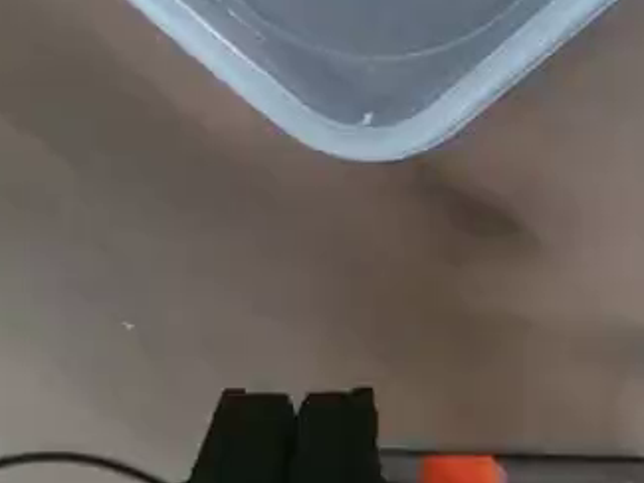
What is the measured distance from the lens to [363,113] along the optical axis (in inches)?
7.53

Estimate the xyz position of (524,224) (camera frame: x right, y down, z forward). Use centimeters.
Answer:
(5.4, -0.5, 20.4)

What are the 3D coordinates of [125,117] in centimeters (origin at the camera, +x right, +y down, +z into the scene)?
(-5.2, -3.3, 20.5)

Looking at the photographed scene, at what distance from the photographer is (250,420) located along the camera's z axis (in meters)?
0.133

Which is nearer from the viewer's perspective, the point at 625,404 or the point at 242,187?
the point at 242,187

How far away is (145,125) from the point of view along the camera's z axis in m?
0.205

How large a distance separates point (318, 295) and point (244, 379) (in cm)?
4.6

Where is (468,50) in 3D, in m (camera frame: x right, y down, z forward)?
(0.035, -0.045, 0.177)

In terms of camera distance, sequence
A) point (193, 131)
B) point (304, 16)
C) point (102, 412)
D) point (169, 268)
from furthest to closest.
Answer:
point (102, 412)
point (169, 268)
point (193, 131)
point (304, 16)

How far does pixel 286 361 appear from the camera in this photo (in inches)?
9.77

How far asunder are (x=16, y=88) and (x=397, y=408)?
0.150m

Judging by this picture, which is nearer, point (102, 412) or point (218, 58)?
point (218, 58)

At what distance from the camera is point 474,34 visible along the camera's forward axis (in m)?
0.175

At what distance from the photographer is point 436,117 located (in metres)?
0.188

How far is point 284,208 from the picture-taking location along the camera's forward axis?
213 millimetres

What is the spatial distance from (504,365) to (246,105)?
0.111 m

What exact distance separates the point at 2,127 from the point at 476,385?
159 mm

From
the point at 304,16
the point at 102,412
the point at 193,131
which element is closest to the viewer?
the point at 304,16

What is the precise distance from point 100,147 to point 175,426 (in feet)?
0.364

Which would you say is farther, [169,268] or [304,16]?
[169,268]

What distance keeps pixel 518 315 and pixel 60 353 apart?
0.151m

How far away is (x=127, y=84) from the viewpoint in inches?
7.81

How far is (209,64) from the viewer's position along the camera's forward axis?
0.620 ft
